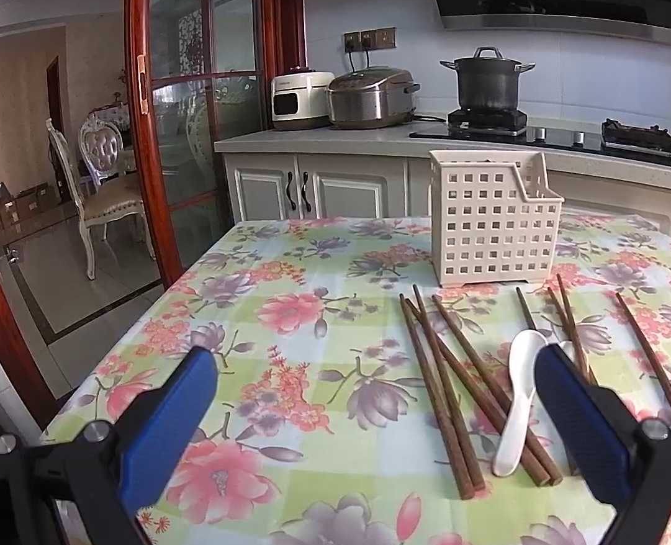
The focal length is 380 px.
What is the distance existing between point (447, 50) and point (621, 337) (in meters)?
1.338

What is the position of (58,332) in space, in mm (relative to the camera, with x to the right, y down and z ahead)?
(-1563, 365, 1719)

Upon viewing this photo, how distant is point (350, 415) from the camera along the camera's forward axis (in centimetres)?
28.1

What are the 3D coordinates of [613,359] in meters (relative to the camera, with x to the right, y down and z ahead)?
(0.254, 0.088, 0.281)

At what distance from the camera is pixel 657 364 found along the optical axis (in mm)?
252

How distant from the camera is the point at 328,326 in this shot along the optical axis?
1.284 ft

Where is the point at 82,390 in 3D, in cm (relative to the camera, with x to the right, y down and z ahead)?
(-25.6, 12.2, 31.0)

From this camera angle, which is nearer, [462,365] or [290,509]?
[290,509]

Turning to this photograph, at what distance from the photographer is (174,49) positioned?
1.229 metres

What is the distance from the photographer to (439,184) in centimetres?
39.1

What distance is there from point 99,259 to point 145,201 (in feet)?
5.742

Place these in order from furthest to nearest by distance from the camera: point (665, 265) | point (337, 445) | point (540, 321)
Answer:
point (665, 265) → point (540, 321) → point (337, 445)

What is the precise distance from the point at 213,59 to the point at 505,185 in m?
1.493

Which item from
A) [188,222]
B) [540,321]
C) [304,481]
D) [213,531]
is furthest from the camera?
[188,222]

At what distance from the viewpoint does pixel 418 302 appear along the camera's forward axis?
1.340ft

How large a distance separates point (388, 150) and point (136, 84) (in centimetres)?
95.1

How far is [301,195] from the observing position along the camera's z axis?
1.225 metres

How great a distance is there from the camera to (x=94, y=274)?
7.560 ft

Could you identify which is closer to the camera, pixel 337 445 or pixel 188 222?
pixel 337 445

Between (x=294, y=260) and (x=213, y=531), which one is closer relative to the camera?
(x=213, y=531)

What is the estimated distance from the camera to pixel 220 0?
131.3 cm

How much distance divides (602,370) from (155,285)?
2.323 m

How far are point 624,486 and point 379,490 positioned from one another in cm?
19.6
